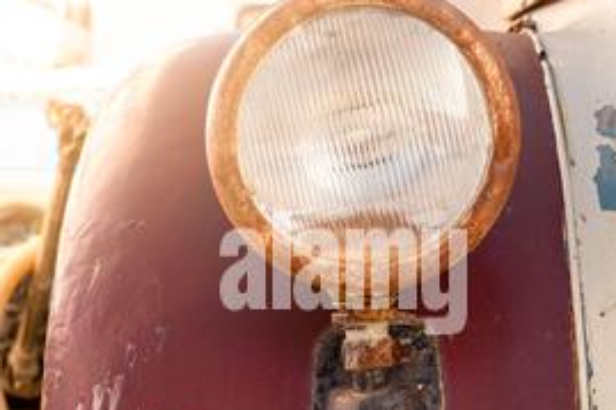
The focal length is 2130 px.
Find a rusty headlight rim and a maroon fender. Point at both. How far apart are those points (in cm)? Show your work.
Rusty headlight rim: at (351, 1), depth ≈ 142.3 cm
Maroon fender: at (262, 385), depth ≈ 153.4 cm
Gap across the image ≈ 26.9 cm
Depth gap = 153.4 - 142.3 = 11.1 cm
Straight-line distance = √(gap across the image² + depth gap²) = √(26.9² + 11.1²) = 29.1 cm
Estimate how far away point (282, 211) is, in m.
1.44
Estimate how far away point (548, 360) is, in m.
1.54
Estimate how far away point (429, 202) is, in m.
1.44
